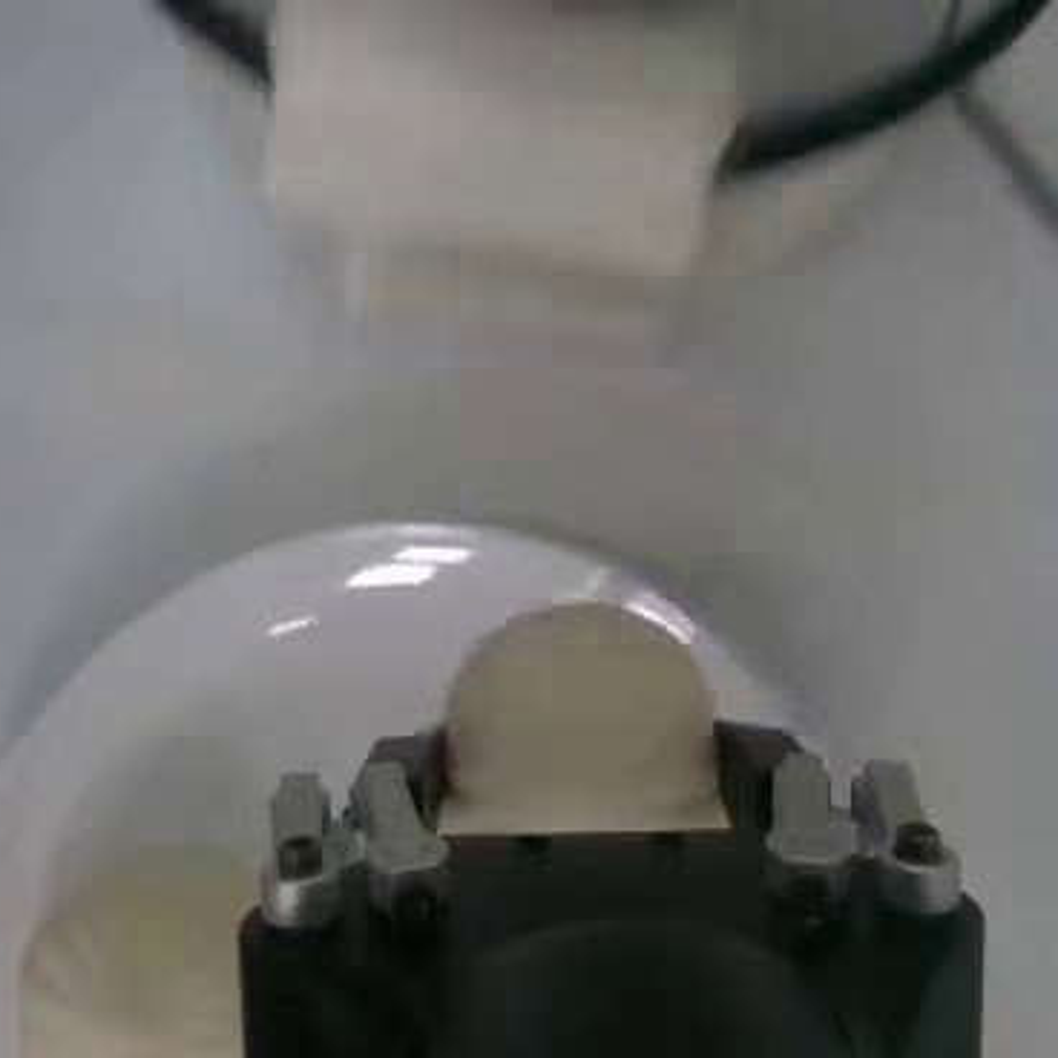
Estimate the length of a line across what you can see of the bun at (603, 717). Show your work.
Physical span ≈ 6.6 cm
Opposite edges: (444, 720), (712, 715)
Span in pixels = √((712 - 444)² + (720 - 715)²) = 268 px
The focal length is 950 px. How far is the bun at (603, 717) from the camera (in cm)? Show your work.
Depth = focal length × physical span / span in pixels = 950 × 6.6 / 268 = 23.4 cm
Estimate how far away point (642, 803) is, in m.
0.226
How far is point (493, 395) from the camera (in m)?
0.367
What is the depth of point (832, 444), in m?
0.375
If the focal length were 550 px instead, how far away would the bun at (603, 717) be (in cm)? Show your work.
Depth = focal length × physical span / span in pixels = 550 × 6.6 / 268 = 13.5 cm
